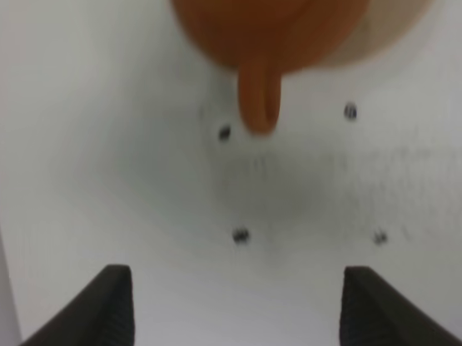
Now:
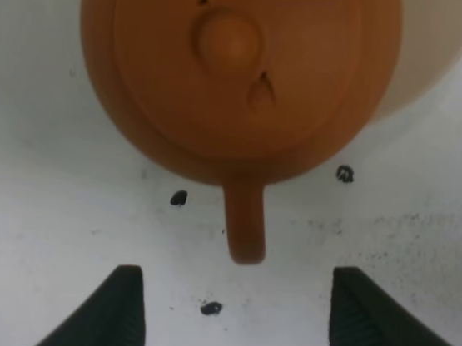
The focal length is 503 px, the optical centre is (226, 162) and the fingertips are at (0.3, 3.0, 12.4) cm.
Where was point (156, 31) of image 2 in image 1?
out of view
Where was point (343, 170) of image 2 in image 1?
[349, 107]
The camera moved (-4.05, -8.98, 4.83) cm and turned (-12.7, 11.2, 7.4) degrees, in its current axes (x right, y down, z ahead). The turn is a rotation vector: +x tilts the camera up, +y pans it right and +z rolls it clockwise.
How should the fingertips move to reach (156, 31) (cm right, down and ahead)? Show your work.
Match in image 1: out of view, so can't triangulate
Estimated depth ≈ 12.0 cm
Right of the camera = (x − centre x) × depth ÷ focal length = (156 − 226) × 12.0 ÷ 503 = -1.7 cm
Down from the camera = (y − centre y) × depth ÷ focal length = (31 − 162) × 12.0 ÷ 503 = -3.1 cm
Offset = (right, down, depth) − fingertips = (-1.7, -3.1, 12.0) − (0.3, 3.0, 12.4) = (-2.0, -6.1, -0.4) cm
Would the fingertips close on that exact spot? no
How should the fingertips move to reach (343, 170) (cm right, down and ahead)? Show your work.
Match in image 1: (349, 107)
Lens distortion: small
Without the rotation = (349, 107) rotated by (12.7, -11.2, -7.4) degrees = (236, -17)
Disparity in y = -17 − 170 = -187 px
Pixels from centre = -17 − 162 = -179 px
Depth = (focal length × move down − pixels from centre × move ahead) ÷ disparity = (503 × (-8.98) − (-179) × 4.83) ÷ (-187) = (-4516.94 − (-864.57)) ÷ (-187) = -3652.37 ÷ (-187) = 19.5 cm
Right of the camera = (x − centre x) × depth ÷ focal length = (343 − 226) × 19.5 ÷ 503 = 4.5 cm
Down from the camera = (y − centre y) × depth ÷ focal length = (170 − 162) × 19.5 ÷ 503 = 0.3 cm
Offset = (right, down, depth) − fingertips = (4.5, 0.3, 19.5) − (0.3, 3.0, 12.4) = (4.2, -2.7, 7.1) cm
Would the fingertips close on that exact spot? no
